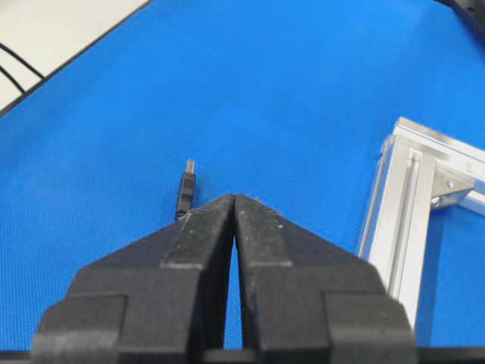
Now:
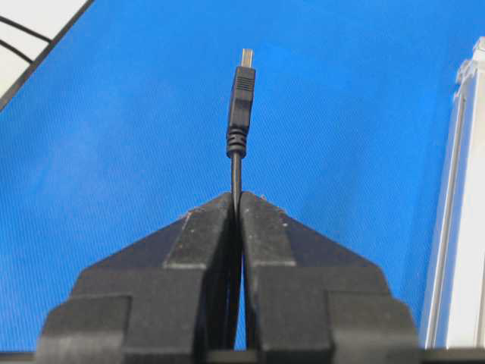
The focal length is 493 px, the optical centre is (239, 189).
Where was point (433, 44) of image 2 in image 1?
[364, 122]
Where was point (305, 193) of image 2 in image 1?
hidden
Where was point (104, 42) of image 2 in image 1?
[91, 84]
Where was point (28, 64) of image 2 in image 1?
[20, 94]
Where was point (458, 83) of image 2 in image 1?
[381, 153]
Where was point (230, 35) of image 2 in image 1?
[199, 93]
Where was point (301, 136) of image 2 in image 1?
[249, 178]
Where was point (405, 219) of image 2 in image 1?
hidden
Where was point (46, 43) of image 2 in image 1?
[39, 79]
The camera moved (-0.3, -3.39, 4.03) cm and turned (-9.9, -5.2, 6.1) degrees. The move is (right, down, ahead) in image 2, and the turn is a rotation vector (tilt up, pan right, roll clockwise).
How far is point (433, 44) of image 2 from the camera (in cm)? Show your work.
In image 1: (364, 122)
Lens distortion: small
With the camera's turn undone = (364, 122) rotated by (9.9, 5.2, -6.1) degrees = (406, 13)
Shift in y = 13 − 44 = -31 px
Pixels from centre = 13 − 189 = -176 px
Depth = (focal length × move down − pixels from centre × move ahead) ÷ shift = (493 × (-3.39) − (-176) × 4.03) ÷ (-31) = (-1671.27 − (-709.28)) ÷ (-31) = -961.99 ÷ (-31) = 31.0 cm
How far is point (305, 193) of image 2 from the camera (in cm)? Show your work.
In image 1: hidden, so can't triangulate
Estimated depth ≈ 24.6 cm
